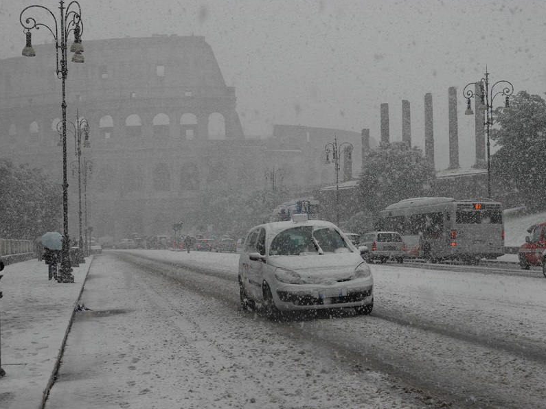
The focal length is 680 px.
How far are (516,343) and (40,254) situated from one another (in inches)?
1633

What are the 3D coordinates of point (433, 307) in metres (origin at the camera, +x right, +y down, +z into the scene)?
(2.81, 1.81, 11.94)

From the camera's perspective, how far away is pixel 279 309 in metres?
10.5

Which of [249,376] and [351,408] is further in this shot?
[249,376]

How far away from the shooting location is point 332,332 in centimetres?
923

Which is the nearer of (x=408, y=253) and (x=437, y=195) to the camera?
(x=408, y=253)

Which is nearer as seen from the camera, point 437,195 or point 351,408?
point 351,408

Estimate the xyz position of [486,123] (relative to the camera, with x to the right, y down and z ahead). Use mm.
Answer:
(11525, -4354, 36845)

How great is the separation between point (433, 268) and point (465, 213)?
6.36 m

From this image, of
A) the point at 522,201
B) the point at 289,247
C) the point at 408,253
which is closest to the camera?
the point at 289,247

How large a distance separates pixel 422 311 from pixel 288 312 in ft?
7.53

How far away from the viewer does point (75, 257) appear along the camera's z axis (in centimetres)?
3362

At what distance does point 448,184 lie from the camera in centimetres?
6407

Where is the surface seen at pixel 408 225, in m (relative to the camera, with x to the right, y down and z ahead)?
(7.45, 1.15, 37.60)

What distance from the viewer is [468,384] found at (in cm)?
586

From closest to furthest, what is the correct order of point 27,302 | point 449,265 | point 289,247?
point 289,247 < point 27,302 < point 449,265

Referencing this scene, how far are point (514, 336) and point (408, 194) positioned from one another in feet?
171

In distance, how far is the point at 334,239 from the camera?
11.7m

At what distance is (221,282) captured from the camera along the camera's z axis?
20986 mm

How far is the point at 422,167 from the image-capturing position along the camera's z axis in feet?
200

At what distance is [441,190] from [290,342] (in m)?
58.3

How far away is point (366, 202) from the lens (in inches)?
2386

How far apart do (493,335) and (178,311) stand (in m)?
6.07
